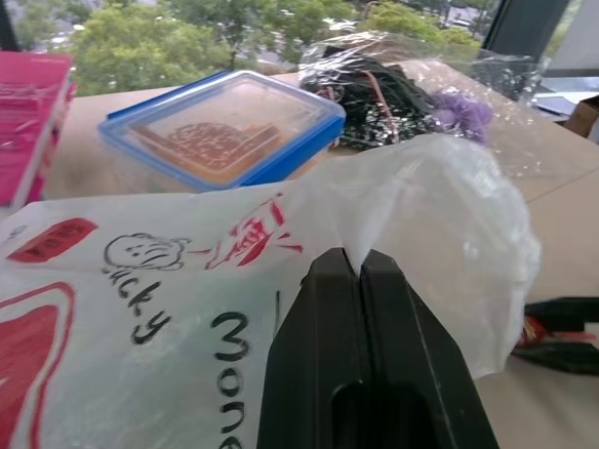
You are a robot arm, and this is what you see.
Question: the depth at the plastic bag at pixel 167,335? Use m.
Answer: 0.105 m

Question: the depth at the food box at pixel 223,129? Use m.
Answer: 0.331 m

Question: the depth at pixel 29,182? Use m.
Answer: 0.243 m

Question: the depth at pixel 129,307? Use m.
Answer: 0.117 m

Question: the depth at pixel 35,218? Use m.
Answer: 0.168 m

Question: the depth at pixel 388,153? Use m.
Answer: 0.115 m

